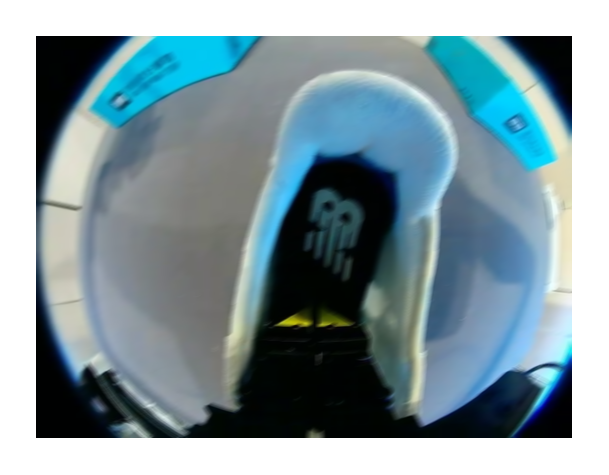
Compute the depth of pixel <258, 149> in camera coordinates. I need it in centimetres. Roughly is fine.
Approximately 14 centimeters.
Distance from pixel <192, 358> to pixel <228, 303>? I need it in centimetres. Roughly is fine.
About 10 centimeters apart.
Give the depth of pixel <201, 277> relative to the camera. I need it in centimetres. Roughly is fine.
Around 14 centimeters.
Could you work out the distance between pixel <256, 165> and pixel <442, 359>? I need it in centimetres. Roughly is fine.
Best guess: 31 centimeters.
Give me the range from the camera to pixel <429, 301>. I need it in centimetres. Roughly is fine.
About 14 centimeters from the camera.
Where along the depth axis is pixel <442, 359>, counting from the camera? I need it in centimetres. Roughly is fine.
It's about 14 centimeters away.
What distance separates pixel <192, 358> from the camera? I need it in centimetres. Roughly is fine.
About 13 centimeters from the camera.
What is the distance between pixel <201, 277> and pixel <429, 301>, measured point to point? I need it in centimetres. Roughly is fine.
22 centimeters
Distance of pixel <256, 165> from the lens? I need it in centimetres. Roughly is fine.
Looks like 14 centimeters.
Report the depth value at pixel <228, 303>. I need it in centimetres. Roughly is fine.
Looks like 14 centimeters.
